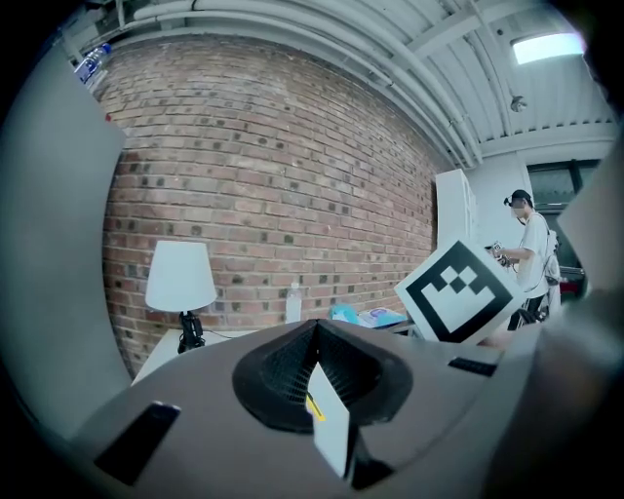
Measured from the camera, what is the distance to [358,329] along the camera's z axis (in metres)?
0.088

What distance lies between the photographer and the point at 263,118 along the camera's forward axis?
1.746 ft

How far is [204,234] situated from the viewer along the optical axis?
0.476m

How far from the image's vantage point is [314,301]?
67.7cm

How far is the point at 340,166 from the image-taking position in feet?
2.334

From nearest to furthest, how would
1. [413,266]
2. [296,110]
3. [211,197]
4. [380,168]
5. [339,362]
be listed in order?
[339,362], [211,197], [296,110], [380,168], [413,266]

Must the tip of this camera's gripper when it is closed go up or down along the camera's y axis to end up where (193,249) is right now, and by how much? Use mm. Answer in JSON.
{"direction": "up", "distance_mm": 42}

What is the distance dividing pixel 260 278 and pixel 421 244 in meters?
1.232

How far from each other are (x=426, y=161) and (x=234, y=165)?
5.461 feet

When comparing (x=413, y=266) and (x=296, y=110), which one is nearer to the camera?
(x=296, y=110)

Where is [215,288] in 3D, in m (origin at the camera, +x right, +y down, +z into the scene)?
(-0.381, 0.168, 0.498)

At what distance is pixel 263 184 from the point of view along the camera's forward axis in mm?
560

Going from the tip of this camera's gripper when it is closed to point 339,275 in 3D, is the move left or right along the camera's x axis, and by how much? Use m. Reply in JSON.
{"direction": "right", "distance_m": 0.123}

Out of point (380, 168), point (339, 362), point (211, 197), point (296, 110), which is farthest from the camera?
point (380, 168)

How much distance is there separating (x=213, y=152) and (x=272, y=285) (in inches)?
23.71

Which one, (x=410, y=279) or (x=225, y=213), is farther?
(x=225, y=213)

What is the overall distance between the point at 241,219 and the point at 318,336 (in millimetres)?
544

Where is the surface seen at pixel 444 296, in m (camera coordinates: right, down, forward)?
(0.084, 0.033, 0.074)

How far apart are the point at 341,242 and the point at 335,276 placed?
0.174 metres

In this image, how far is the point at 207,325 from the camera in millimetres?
478

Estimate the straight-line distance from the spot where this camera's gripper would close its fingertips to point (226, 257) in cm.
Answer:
53.0

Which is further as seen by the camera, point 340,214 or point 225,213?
point 340,214

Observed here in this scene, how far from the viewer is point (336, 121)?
0.693 m

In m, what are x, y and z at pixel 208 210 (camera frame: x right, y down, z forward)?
(-0.399, -0.136, 0.477)

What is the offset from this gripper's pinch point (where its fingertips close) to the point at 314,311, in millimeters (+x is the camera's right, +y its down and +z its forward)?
(-6, 265, 569)

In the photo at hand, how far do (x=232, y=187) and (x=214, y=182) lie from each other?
0.076 meters

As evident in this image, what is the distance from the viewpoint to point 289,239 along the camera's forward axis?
0.616m
